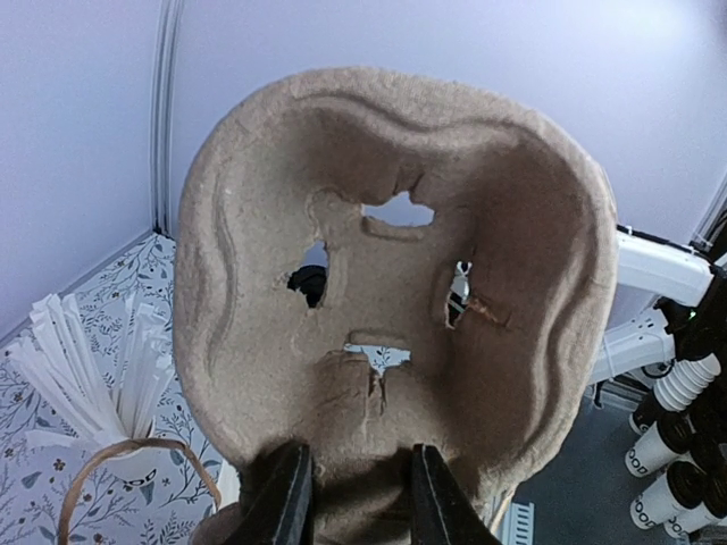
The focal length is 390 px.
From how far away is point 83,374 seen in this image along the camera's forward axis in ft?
0.996

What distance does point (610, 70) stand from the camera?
0.440 meters

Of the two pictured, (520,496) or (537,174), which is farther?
(520,496)

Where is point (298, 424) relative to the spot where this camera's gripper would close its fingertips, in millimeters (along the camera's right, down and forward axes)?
(-17, -9, 5)

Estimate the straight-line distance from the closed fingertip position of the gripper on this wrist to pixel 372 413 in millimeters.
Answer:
14

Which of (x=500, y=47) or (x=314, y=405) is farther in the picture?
(x=500, y=47)

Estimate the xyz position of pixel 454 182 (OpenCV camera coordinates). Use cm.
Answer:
(2.4, -2.2, 9.5)

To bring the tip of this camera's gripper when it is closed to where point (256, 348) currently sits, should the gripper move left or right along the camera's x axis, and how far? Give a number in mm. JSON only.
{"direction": "left", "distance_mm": 27}

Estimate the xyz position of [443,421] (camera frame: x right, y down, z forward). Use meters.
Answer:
(0.024, 0.044, 0.104)

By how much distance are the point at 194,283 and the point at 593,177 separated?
0.306 ft

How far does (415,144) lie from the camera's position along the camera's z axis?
7.9 cm

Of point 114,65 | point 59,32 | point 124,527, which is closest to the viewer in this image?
point 124,527

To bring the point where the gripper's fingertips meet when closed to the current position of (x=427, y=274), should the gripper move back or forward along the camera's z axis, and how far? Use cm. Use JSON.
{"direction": "forward", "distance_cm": 2.6}

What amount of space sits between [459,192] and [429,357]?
54mm

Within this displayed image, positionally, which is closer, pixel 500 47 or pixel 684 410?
pixel 500 47

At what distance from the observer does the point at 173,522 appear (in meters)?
0.341

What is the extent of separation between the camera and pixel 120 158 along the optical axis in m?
0.620

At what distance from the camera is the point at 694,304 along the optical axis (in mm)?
332

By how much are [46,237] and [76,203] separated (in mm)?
84

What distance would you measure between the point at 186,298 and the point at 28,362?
29.2 cm

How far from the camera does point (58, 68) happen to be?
1.315 feet

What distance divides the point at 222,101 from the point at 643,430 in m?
1.039

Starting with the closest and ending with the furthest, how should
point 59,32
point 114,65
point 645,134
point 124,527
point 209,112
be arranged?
point 124,527 < point 59,32 < point 645,134 < point 114,65 < point 209,112

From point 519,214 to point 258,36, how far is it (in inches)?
24.98

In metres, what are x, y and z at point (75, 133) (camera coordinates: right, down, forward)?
(-0.464, -0.218, 0.488)

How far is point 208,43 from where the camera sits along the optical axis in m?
0.586

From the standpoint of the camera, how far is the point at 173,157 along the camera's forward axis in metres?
0.731
